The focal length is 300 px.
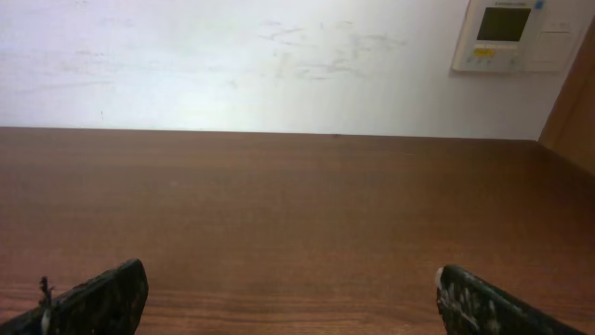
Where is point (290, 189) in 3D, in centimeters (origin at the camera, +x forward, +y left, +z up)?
(45.0, 0.6, -3.4)

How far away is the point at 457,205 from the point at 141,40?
0.593 meters

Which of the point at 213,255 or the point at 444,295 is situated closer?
the point at 444,295

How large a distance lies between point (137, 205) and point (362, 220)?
30.0cm

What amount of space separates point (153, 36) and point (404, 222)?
52.1cm

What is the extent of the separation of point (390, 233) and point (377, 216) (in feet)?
0.107

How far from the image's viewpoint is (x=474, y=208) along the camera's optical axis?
42.6 cm

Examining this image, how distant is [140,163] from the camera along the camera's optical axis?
50.0cm

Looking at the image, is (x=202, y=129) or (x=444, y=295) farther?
(x=202, y=129)

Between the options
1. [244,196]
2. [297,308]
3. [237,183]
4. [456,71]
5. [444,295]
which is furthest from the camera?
[456,71]

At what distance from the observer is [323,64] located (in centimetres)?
56.9

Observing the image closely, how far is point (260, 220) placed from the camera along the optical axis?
0.386m

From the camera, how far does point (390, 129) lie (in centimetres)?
63.8

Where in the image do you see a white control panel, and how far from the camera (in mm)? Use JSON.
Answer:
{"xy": [516, 33], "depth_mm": 538}

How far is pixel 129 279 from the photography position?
8.5cm

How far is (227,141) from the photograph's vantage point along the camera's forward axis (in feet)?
1.922

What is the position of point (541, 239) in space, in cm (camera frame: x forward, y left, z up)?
(37.4, -30.9, -9.1)

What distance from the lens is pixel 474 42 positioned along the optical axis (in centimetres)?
54.3
